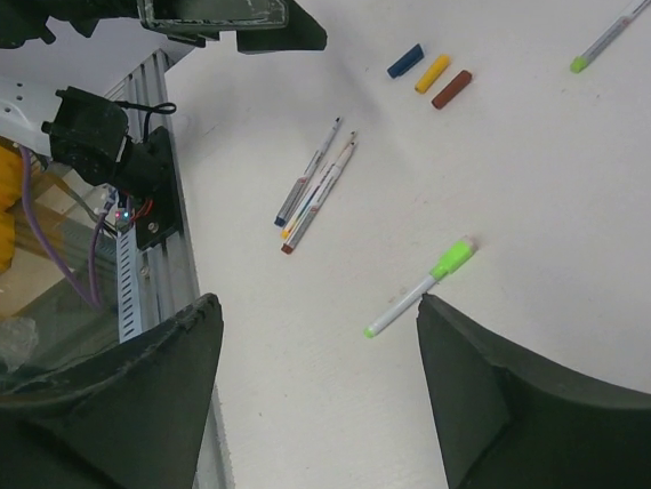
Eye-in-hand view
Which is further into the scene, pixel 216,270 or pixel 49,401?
pixel 216,270
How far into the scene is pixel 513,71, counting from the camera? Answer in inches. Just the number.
15.7
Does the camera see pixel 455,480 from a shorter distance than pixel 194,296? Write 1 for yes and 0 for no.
1
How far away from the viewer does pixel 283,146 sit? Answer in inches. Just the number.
20.1
